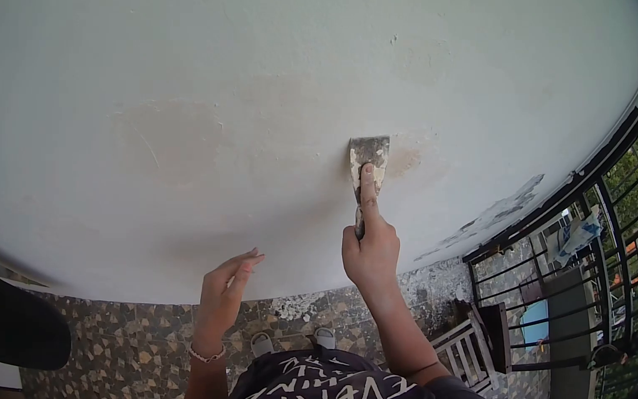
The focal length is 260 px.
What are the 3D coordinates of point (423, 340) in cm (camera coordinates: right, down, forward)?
(17.3, 23.0, 35.0)

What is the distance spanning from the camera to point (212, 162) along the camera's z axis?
0.904 feet

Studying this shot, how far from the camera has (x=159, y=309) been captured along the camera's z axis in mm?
1367

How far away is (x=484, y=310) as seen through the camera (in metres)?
1.15

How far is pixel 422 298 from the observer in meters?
1.57

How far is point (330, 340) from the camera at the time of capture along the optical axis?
53.75 inches

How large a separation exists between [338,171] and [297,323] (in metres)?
1.33

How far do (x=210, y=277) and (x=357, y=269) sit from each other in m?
0.21

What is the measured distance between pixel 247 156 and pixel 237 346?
1.44m

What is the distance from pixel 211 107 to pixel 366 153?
18.3 cm

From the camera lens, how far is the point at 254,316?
4.648ft

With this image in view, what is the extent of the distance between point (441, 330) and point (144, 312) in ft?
6.67

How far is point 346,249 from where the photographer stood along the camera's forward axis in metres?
0.34

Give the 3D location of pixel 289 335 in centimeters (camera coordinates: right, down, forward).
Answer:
(-15.7, 81.1, 137.6)

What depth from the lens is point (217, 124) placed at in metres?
0.23

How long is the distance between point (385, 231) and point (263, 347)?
1.34m

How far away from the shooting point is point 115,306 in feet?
4.35

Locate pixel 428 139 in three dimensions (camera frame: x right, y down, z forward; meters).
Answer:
(0.149, -0.079, 0.320)
